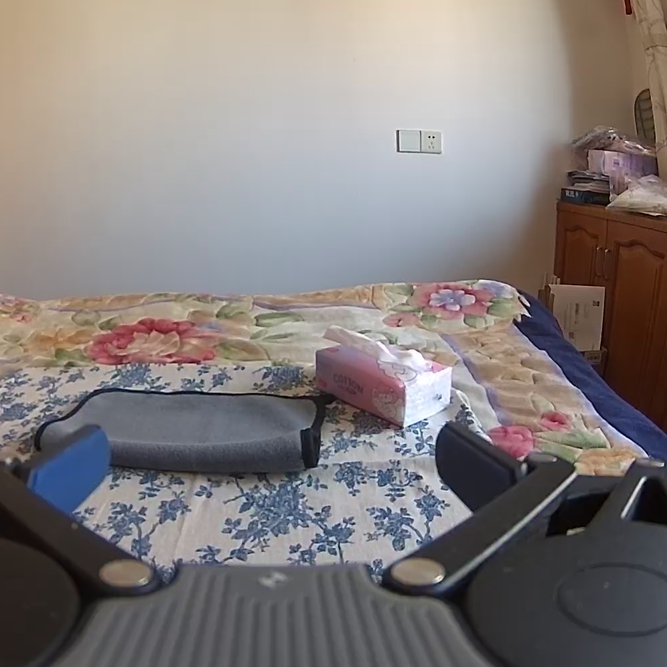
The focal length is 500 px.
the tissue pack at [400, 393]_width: 0.06 m
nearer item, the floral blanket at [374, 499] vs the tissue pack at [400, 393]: The floral blanket
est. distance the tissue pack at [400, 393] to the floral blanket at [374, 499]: 0.15 m
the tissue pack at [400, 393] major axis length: 0.17 m
